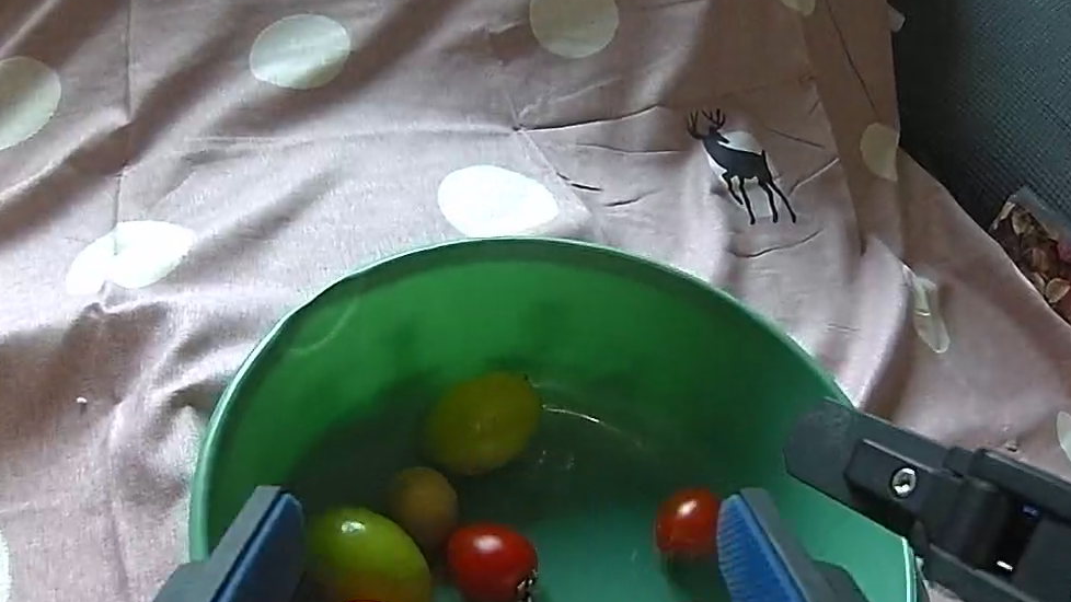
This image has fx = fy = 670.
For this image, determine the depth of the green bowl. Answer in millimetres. Around 256 millimeters
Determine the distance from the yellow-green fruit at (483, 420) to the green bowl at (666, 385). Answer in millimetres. Around 73 millimeters
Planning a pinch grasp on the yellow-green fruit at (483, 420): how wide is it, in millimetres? Around 44 millimeters
